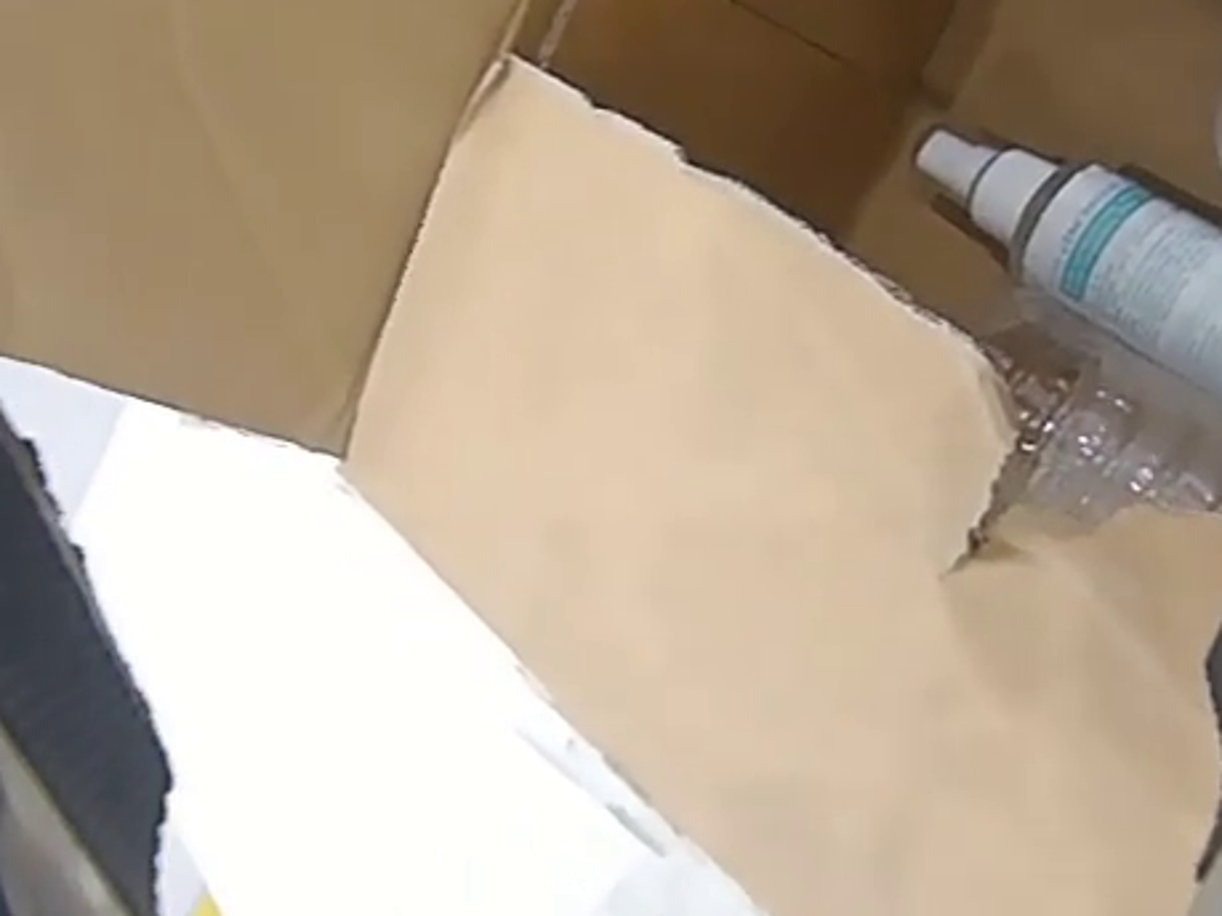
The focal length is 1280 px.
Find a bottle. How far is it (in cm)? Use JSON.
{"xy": [1111, 251], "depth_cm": 33.4}
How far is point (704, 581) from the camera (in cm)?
26.5
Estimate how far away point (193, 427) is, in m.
0.673
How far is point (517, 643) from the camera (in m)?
0.299
